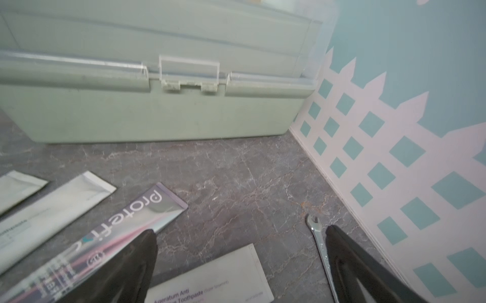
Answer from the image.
Aligning the TCP with the silver-purple tube near 157,207 requires a shift to the left.
From the fingertips, the distance to the small metal wrench near 314,224 comes to 7.1 inches.
The approach-axis offset between the TCP and the silver-purple tube near 157,207 is 3.3 inches.
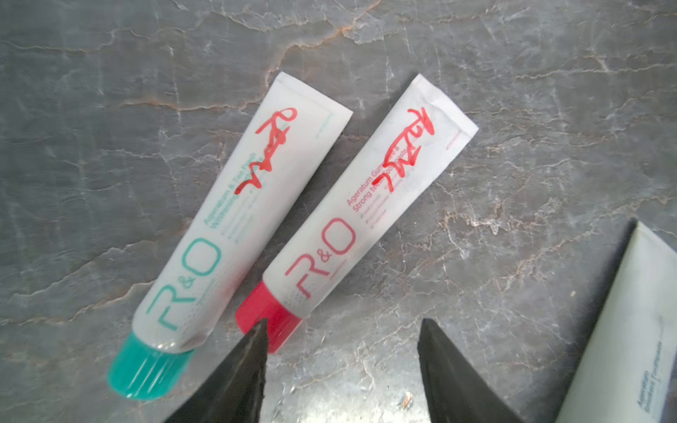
Aligning the TCP with the white toothpaste tube near 424,133 requires a shift to the right.
The approach-axis offset between the TCP and the white toothpaste tube near 424,133 is 2.6 inches.
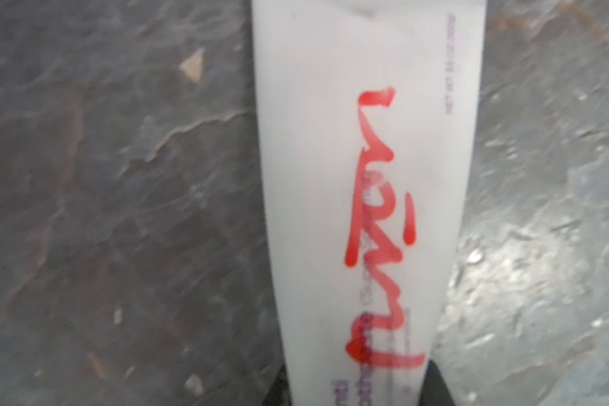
The approach-axis offset between the TCP and the white toothpaste tube near 367,38 is 0.9 inches.
